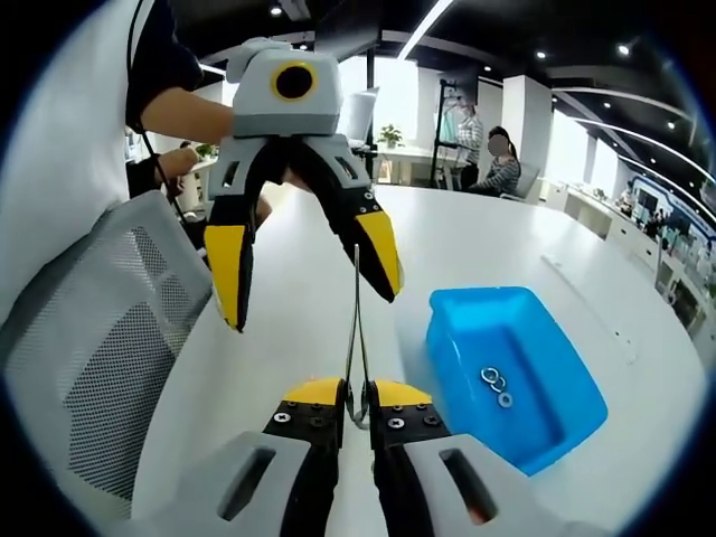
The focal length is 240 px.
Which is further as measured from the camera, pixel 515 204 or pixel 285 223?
pixel 515 204

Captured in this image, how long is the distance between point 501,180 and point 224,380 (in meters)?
2.22

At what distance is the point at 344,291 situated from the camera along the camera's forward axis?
27.9 centimetres

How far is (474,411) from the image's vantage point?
116 mm

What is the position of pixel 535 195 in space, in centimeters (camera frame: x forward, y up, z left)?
(312.5, 136.4, -308.0)

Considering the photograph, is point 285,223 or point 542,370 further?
point 285,223

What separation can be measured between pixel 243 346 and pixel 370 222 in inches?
6.74

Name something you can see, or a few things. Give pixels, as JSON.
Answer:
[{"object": "mesh chair", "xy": [101, 368]}]

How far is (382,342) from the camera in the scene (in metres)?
0.22

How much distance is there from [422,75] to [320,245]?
457.0 cm

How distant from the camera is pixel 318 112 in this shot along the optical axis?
5.12 inches

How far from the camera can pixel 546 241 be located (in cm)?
44.9

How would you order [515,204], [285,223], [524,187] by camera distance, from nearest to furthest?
[285,223] → [515,204] → [524,187]

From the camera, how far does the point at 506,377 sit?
6.80 inches

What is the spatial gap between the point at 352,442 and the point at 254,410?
80mm

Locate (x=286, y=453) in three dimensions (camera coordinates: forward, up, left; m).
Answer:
(0.048, -0.049, 0.019)

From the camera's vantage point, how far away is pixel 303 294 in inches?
10.71

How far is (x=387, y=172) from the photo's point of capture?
345.6cm
